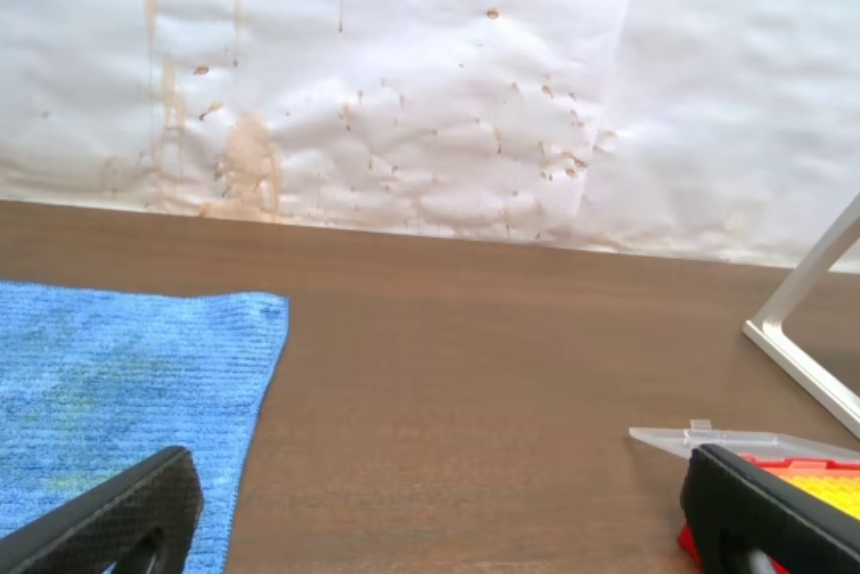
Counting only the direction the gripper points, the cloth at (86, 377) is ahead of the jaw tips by 19.4 cm.
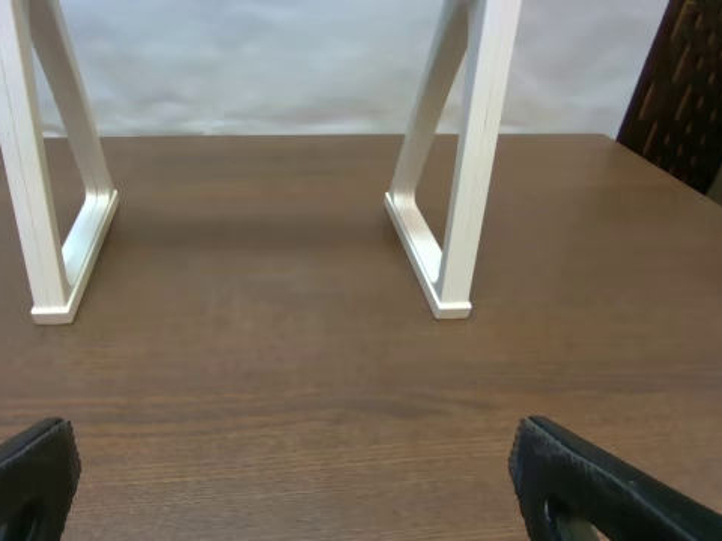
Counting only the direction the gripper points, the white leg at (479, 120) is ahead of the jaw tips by 24.8 cm.
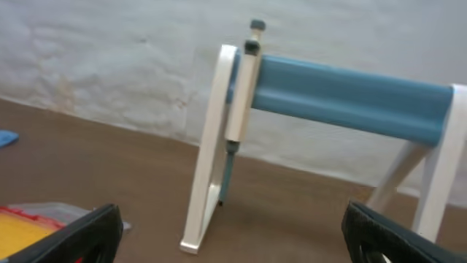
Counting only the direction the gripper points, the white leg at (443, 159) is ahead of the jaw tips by 15.8 cm.
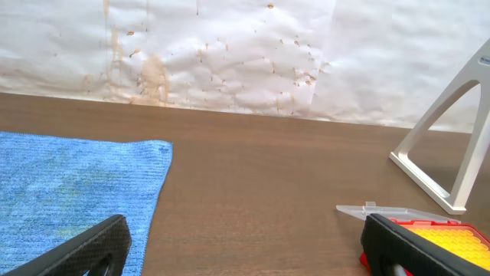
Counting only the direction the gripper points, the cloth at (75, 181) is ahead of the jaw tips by 19.4 cm.
